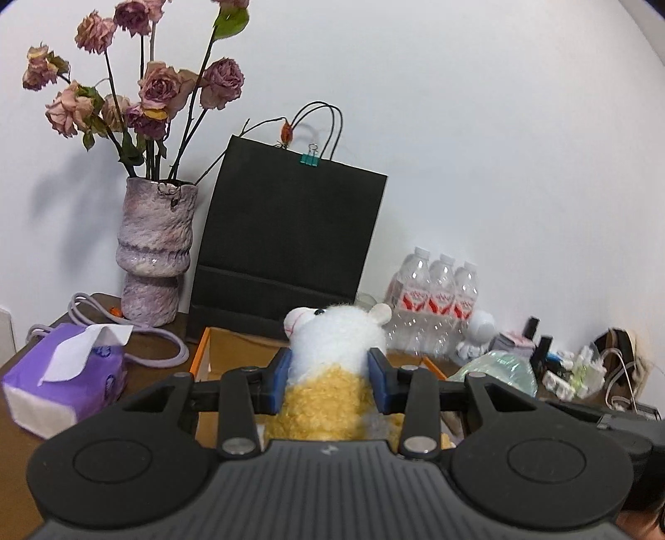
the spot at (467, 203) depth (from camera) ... 61 centimeters
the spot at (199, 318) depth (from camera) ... 45 centimeters
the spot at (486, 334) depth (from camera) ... 62 centimeters
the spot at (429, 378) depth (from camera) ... 9 centimeters
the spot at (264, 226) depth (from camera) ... 45 centimeters
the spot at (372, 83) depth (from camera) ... 51 centimeters
